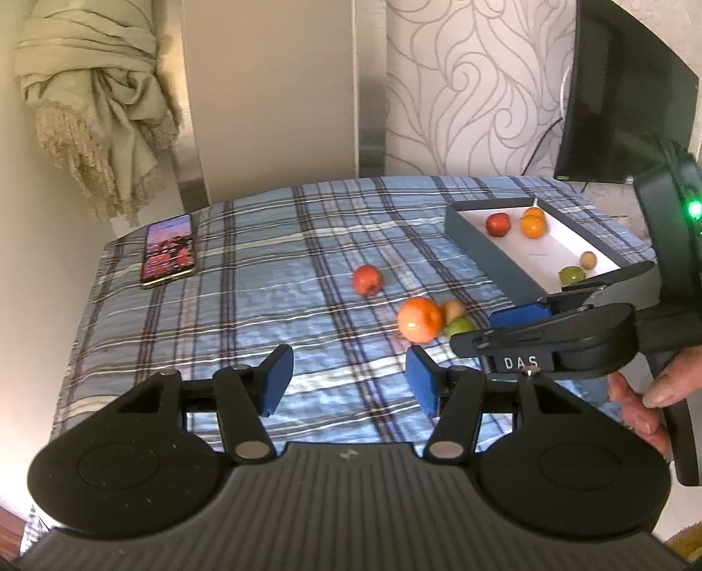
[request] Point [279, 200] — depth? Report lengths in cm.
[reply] roughly 46.7 centimeters
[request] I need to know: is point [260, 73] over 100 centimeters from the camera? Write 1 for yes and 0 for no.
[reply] 0
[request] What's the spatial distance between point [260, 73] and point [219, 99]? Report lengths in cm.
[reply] roughly 8.1 centimeters
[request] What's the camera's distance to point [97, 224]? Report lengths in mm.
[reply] roughly 425 millimeters
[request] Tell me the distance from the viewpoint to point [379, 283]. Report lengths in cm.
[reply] roughly 32.0 centimeters
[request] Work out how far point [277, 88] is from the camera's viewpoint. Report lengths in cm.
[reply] roughly 47.9 centimeters
